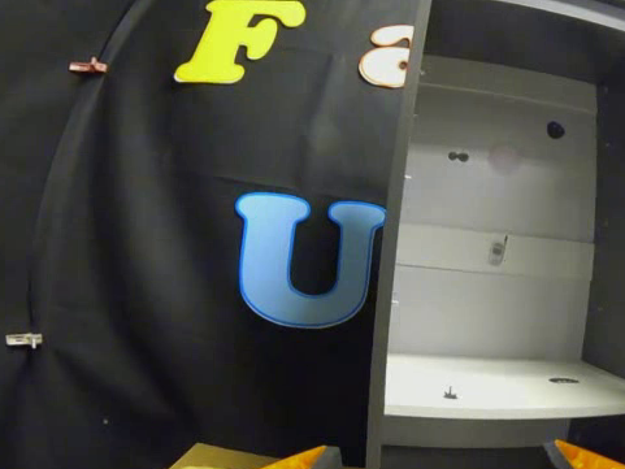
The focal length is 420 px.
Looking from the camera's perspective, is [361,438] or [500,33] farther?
[361,438]

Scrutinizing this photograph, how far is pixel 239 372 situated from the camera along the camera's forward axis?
82.5 cm

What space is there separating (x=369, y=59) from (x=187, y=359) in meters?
0.873

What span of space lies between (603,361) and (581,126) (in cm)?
50.2

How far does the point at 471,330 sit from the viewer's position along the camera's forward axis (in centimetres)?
64.2

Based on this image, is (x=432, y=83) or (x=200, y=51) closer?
(x=432, y=83)

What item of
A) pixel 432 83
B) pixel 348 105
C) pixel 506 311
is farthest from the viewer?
pixel 348 105

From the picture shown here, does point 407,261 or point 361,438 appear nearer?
point 407,261

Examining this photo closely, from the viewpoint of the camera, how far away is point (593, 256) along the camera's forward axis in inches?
24.05

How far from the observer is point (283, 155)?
882mm

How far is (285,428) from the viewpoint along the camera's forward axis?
802 millimetres

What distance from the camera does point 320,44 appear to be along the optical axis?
930 millimetres

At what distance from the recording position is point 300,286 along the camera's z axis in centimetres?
83.6

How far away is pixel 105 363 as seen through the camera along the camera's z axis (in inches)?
33.30

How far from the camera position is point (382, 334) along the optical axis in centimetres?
38.0

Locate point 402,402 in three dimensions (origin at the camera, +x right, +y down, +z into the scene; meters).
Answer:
(0.084, 0.196, 0.389)

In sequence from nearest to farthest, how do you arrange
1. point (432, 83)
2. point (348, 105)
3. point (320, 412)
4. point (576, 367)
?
1. point (576, 367)
2. point (432, 83)
3. point (320, 412)
4. point (348, 105)

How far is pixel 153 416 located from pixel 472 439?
692mm

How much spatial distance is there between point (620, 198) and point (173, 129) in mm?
921

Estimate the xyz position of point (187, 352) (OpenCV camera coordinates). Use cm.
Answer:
(-28.2, 27.6, 84.0)

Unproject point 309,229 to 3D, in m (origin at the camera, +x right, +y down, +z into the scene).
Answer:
(-0.006, -0.012, 0.851)

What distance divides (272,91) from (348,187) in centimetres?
31.9

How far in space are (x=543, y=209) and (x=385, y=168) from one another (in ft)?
1.150
